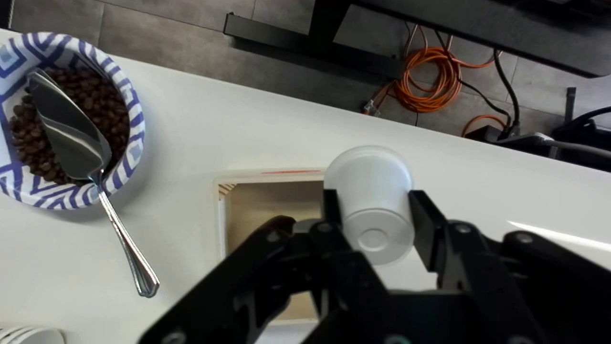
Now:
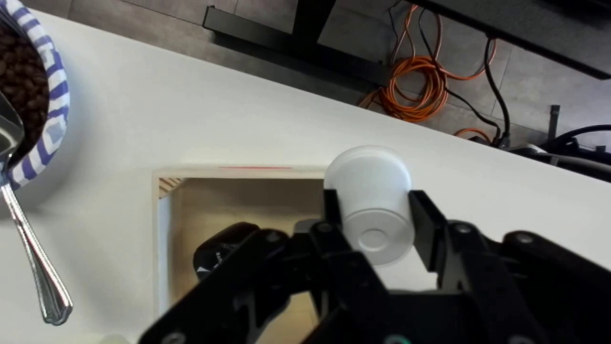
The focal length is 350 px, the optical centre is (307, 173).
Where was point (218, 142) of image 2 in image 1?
[258, 151]
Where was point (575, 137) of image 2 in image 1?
[592, 119]
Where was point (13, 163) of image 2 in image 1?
[104, 176]
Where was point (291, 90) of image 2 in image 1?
[316, 105]
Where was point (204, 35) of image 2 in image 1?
[225, 41]
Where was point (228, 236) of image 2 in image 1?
[272, 228]
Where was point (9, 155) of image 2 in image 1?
[101, 170]
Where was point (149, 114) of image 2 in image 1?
[202, 132]
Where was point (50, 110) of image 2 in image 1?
[131, 135]
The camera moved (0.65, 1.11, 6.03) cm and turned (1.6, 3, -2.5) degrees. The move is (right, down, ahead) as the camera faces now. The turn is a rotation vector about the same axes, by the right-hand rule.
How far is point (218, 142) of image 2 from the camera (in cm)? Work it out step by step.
Match in image 1: (258, 151)
Lens distortion: small
With the camera's turn undone = (258, 151) rotated by (-1.6, -3, 2.5) degrees = (240, 158)
Disparity in x = 240 - 218 = 22 px
Pixels from centre = 240 - 307 = -67 px
Depth = (focal length * move right - pixels from centre * move ahead) / disparity = (350 * 0.65 - (-67) * 6.03) / 22 = (227.5 - (-404.01)) / 22 = 631.51 / 22 = 28.7 cm
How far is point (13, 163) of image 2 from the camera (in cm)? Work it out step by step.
Match in image 1: (104, 176)
Lens distortion: small
With the camera's turn undone = (104, 176) rotated by (-1.6, -3, 2.5) degrees = (79, 176)
Disparity in x = 79 - 13 = 66 px
Pixels from centre = 79 - 307 = -228 px
Depth = (focal length * move right - pixels from centre * move ahead) / disparity = (350 * 0.65 - (-228) * 6.03) / 66 = (227.5 - (-1374.84)) / 66 = 1602.34 / 66 = 24.3 cm
